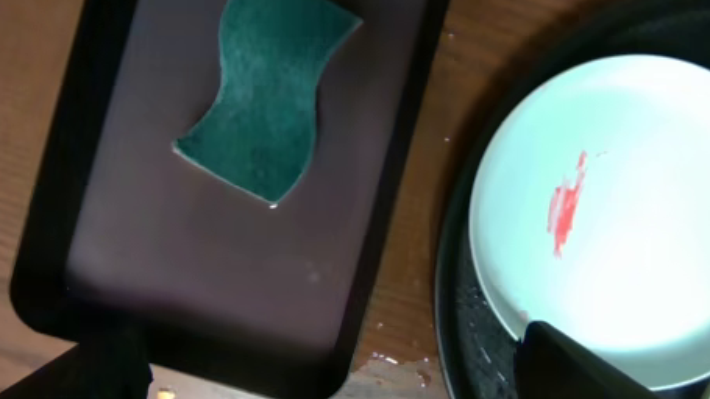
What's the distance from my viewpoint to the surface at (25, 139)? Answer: The camera is 11.8 inches from the surface at (25, 139).
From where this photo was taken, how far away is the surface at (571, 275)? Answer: Maybe 12.0 inches.
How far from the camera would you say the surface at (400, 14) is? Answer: Estimated at 11.7 inches.
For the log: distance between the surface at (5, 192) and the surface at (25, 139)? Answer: About 1.4 inches.
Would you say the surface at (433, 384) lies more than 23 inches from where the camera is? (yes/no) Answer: No.
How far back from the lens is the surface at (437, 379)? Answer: The depth is 12.4 inches.
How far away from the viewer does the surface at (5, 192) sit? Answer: Close to 11.9 inches.
